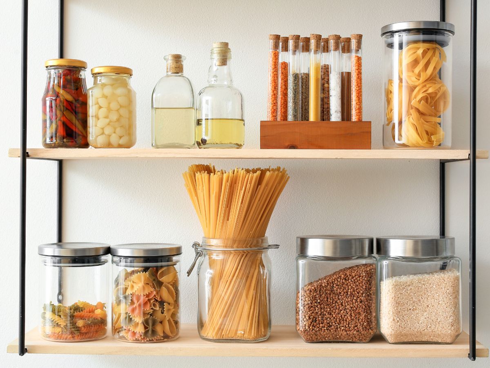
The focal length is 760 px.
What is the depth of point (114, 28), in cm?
125.9
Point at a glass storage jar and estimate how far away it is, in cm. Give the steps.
Pixel: (417, 85)
Edges: (416, 147), (418, 21)
Apparent size = sqrt((418 - 416)^2 + (147 - 21)^2) = 126 px
Real size ≈ 18.4 cm
Distance from the camera = focal length * real size / apparent size = 760 * 18.4 / 126 = 111.0 cm
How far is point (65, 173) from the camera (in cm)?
126.5
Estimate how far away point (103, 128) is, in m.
1.111
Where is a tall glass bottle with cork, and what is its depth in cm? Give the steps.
Pixel: (220, 105)
Edges: (220, 42), (220, 147)
Apparent size = 147 - 42 = 105 px
Real size ≈ 15.6 cm
Distance from the camera = focal length * real size / apparent size = 760 * 15.6 / 105 = 112.9 cm
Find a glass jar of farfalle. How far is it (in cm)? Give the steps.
Pixel: (146, 292)
Edges: (145, 342), (147, 243)
Apparent size = sqrt((147 - 145)^2 + (342 - 243)^2) = 99 px
Real size ≈ 14.4 cm
Distance from the camera = focal length * real size / apparent size = 760 * 14.4 / 99 = 110.5 cm
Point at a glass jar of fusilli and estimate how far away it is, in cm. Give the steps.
Pixel: (74, 291)
Edges: (72, 341), (76, 243)
Apparent size = sqrt((76 - 72)^2 + (341 - 243)^2) = 98 px
Real size ≈ 14.6 cm
Distance from the camera = focal length * real size / apparent size = 760 * 14.6 / 98 = 113.2 cm
